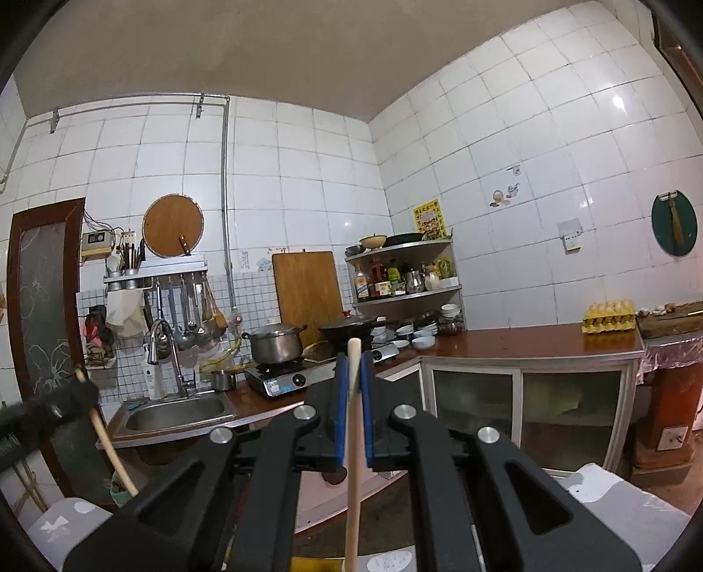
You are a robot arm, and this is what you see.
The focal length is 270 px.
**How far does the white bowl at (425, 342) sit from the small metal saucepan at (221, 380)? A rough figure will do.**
That's roughly 1.11 metres.

